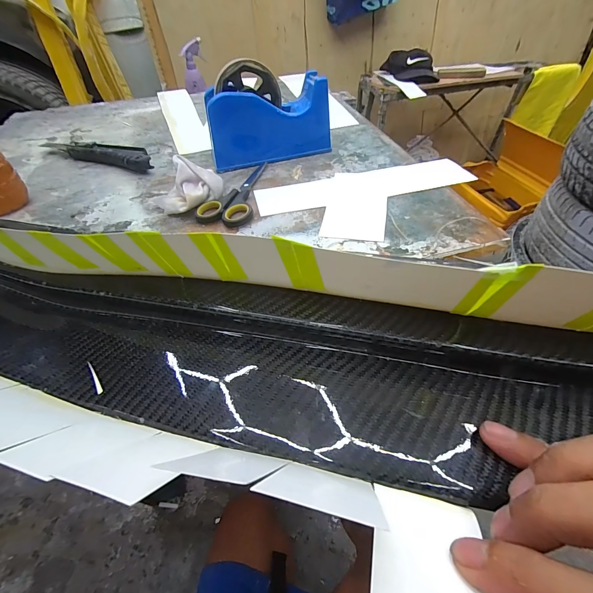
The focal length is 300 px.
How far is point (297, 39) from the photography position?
1256 millimetres

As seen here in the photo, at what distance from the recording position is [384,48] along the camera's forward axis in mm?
1341

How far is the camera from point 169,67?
1.22 m

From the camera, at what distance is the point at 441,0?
1.29m

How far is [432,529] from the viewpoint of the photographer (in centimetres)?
11.6

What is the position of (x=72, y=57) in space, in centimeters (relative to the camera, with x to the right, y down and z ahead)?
(-86.7, -92.7, 117.7)

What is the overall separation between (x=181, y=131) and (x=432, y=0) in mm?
1451

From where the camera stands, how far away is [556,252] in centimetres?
84.6

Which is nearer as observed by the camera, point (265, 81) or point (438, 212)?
point (438, 212)

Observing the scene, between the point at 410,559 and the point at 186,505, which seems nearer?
the point at 410,559

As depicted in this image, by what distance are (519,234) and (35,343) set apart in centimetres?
130.9

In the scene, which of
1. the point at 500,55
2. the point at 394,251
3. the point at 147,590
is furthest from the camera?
the point at 500,55

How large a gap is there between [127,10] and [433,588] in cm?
189.3

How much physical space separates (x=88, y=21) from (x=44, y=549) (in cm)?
170.1

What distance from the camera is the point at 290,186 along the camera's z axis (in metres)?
0.37

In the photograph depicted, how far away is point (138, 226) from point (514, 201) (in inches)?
63.38

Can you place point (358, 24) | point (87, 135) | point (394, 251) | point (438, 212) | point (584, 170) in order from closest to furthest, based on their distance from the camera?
point (394, 251) < point (438, 212) < point (87, 135) < point (584, 170) < point (358, 24)

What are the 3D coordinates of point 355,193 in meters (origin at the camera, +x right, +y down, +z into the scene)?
(0.066, -0.117, 0.343)

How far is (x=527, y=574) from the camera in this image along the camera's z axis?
9.0 centimetres

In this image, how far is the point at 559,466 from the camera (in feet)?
0.34

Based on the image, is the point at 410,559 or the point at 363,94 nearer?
the point at 410,559

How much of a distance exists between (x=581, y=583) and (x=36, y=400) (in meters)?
0.24

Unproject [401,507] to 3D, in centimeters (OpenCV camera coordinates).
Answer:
(4.2, 8.5, 12.2)
